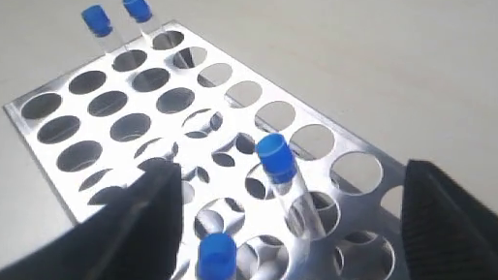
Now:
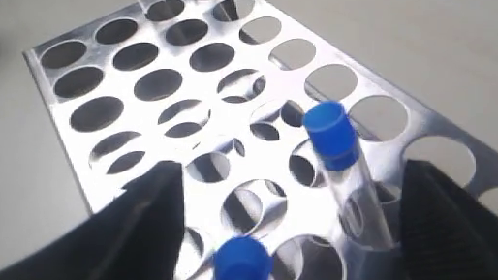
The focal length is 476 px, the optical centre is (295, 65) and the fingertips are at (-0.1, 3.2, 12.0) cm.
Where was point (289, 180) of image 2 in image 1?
[246, 196]
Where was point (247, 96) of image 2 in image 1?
[204, 131]
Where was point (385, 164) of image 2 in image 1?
[317, 177]
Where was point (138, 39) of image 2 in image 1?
[108, 88]
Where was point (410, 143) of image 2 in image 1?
[337, 160]
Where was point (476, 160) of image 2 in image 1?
[383, 168]
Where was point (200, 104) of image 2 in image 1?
[167, 141]
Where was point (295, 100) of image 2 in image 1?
[245, 132]
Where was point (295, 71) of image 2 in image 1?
[246, 108]
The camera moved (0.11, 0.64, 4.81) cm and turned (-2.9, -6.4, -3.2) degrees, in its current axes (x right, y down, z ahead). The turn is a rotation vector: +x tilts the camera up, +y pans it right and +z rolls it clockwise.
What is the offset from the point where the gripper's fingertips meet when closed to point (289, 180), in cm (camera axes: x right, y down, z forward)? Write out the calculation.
Same point in image 1: (246, 196)
Lens distortion: small
With the camera's turn undone = (246, 196) rotated by (2.9, 6.4, 3.2) degrees = (293, 168)
Parallax in y = 168 − 180 = -12 px
Pixels from centre = 168 − 65 = 103 px
Depth = (focal length × move down − pixels from centre × move ahead) / parallax = (476 × 0.64 − 103 × 4.81) / (-12) = (304.64 − 495.43) / (-12) = -190.79 / (-12) = 15.9 cm
Right of the camera = (x − centre x) × depth / focal length = (289 − 295) × 15.9 / 476 = -0.2 cm
Down from the camera = (y − centre y) × depth / focal length = (180 − 65) × 15.9 / 476 = 3.8 cm
Offset = (right, down, depth) − fingertips = (-0.2, 3.8, 15.9) − (-0.1, 3.2, 12.0) = (-0.1, 0.6, 3.9) cm
Would the fingertips close on that exact spot? no
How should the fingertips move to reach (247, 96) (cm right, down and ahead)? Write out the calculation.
Same point in image 1: (204, 131)
Lens distortion: small
With the camera's turn undone = (204, 131) rotated by (2.9, 6.4, 3.2) degrees = (256, 102)
Parallax in x = 256 − 247 = 9 px, too small to triangulate
Depth by eye ≈ 19.4 cm
Right of the camera = (x − centre x) × depth / focal length = (247 − 295) × 19.4 / 476 = -2.0 cm
Down from the camera = (y − centre y) × depth / focal length = (96 − 65) × 19.4 / 476 = 1.3 cm
Offset = (right, down, depth) − fingertips = (-2.0, 1.3, 19.4) − (-0.1, 3.2, 12.0) = (-1.9, -1.9, 7.4) cm
Would the fingertips close on that exact spot? no
